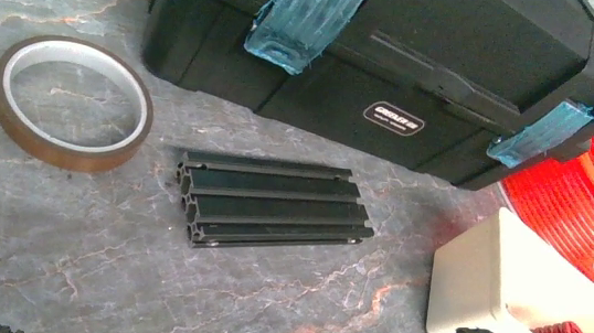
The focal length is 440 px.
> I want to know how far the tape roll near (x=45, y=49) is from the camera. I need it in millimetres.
265 millimetres.
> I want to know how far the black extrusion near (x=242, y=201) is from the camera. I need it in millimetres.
288 millimetres.
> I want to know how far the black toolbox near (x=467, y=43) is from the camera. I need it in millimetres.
293 millimetres.
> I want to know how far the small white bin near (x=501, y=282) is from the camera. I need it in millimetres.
305 millimetres.
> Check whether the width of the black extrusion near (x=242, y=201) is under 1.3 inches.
No.
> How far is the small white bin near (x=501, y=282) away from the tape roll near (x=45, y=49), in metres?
0.338 metres.
